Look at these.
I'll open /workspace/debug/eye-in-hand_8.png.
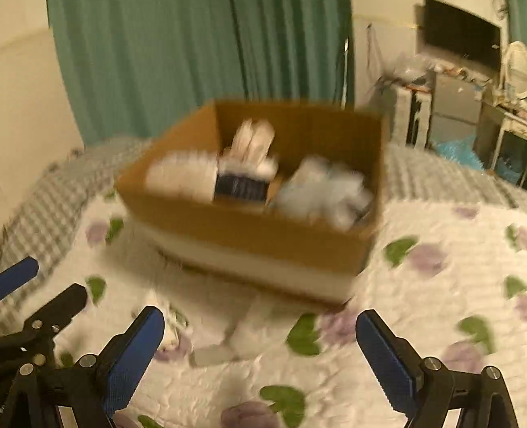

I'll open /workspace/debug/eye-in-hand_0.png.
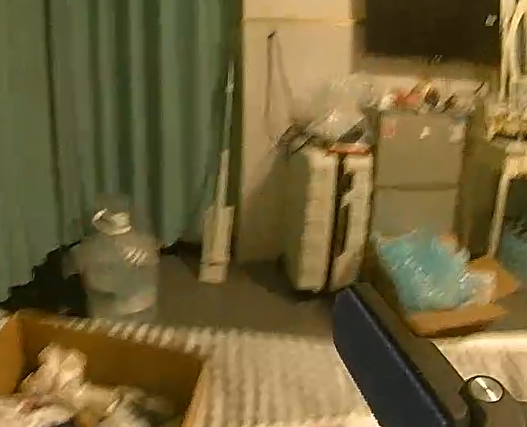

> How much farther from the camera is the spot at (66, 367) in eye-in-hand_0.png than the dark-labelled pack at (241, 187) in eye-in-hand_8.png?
24.8 centimetres
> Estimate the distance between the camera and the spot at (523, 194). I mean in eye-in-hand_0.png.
224.3 centimetres
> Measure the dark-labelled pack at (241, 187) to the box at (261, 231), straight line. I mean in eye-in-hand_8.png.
7.4 centimetres
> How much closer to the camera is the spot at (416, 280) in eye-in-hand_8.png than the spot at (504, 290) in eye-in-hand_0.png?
148.6 centimetres
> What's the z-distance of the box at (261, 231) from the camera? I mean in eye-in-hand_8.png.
15.7 centimetres
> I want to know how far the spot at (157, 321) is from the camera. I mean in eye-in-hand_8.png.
9.7 centimetres
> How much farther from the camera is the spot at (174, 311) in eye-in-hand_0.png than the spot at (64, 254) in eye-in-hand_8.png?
167.0 centimetres
